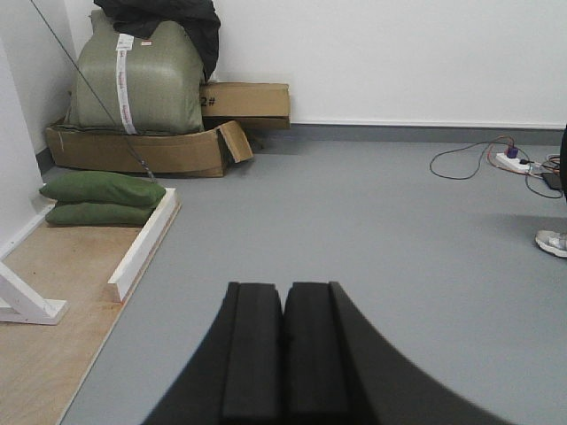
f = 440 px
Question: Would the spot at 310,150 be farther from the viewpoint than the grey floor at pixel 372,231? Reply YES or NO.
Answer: YES.

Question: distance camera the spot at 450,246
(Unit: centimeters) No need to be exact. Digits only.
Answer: 173

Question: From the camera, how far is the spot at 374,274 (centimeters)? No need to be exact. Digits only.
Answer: 157

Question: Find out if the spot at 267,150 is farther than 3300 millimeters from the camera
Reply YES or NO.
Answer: NO.

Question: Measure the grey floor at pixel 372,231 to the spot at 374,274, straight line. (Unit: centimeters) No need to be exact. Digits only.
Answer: 29

